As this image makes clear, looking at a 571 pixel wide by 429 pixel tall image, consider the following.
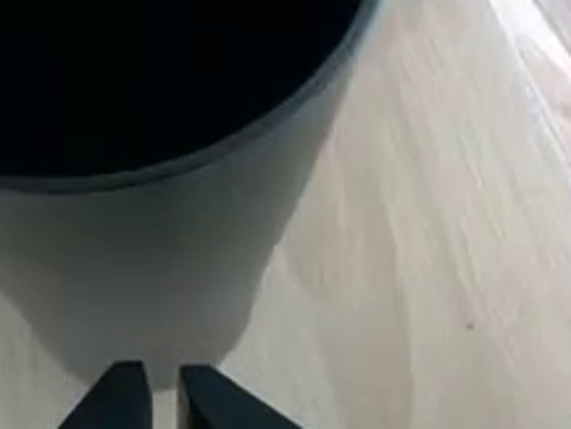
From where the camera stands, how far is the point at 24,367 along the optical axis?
209mm

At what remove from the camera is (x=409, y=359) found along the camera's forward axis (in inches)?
8.64

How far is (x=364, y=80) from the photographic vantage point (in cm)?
25.2

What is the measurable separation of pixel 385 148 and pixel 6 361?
0.381 ft

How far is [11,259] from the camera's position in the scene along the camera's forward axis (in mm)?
110

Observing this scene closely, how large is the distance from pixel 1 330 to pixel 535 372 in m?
0.132

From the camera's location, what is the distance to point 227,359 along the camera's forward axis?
0.215m

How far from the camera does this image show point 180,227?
0.349 ft

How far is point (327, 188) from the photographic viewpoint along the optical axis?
0.237m

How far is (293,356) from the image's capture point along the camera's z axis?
217 millimetres

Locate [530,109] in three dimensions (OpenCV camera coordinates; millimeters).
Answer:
(64, -28, 252)

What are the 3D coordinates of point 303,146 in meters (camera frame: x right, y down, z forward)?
(0.002, -0.008, 0.108)

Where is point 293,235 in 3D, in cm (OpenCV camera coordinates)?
(0.1, 0.6, 23.1)

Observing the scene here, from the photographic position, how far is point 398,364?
219mm
